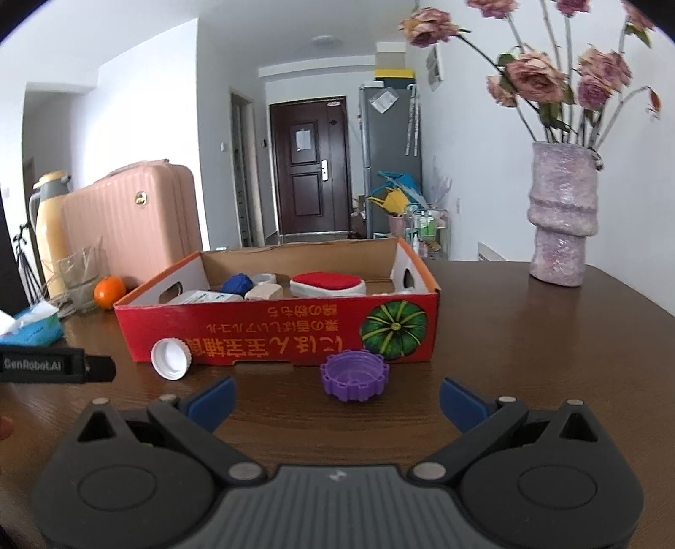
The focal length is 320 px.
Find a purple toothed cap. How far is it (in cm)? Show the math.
Pixel: (354, 376)
Edges: (320, 376), (388, 376)
Apparent size = 388 - 320 = 68 px
Real size ≈ 5.4 cm
Distance from the camera = focal length × real size / apparent size = 320 × 5.4 / 68 = 25.4 cm
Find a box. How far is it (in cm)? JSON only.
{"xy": [278, 334], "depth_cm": 27.9}
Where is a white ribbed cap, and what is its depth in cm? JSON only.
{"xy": [171, 359], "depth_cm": 28.0}
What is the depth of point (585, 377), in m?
0.232
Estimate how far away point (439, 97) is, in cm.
180.9
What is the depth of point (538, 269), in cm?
47.8
